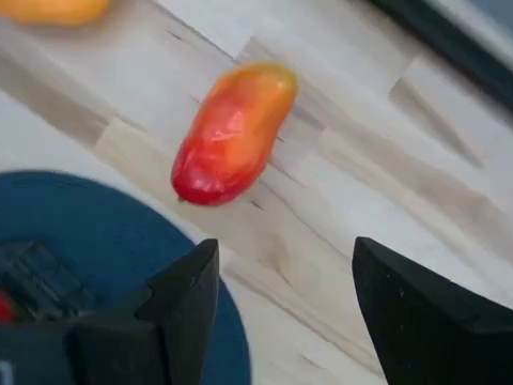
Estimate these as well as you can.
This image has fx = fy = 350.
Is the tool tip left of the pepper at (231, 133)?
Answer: No.
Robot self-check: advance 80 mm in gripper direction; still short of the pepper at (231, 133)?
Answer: Yes.
